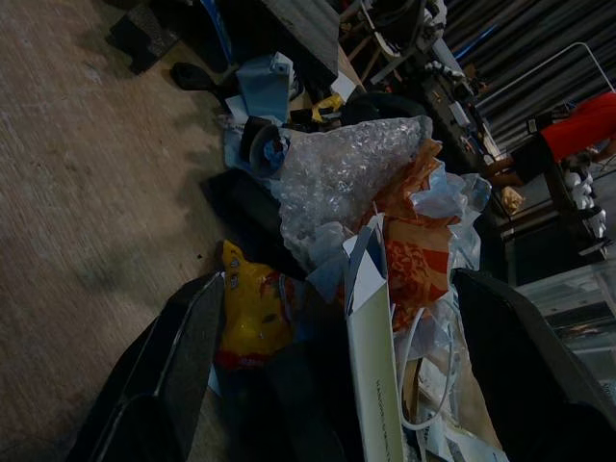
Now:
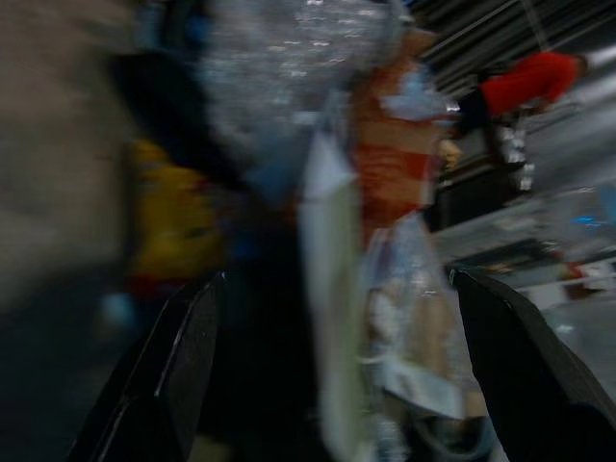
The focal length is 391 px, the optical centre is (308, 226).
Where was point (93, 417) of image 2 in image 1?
on the gripper
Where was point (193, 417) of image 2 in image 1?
on the gripper
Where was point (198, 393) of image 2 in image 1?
on the gripper
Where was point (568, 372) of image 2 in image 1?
on the gripper
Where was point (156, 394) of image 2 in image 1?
on the gripper
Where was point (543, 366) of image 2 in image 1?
on the gripper
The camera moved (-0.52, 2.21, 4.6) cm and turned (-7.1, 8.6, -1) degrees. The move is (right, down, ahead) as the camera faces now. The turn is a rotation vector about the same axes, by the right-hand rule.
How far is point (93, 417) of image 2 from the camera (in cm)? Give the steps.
Same point in image 1: it moves with the camera, so can't triangulate
Estimated depth ≈ 6.4 cm
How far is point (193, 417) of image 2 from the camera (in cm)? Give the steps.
Same point in image 1: it moves with the camera, so can't triangulate
Estimated depth ≈ 8.2 cm
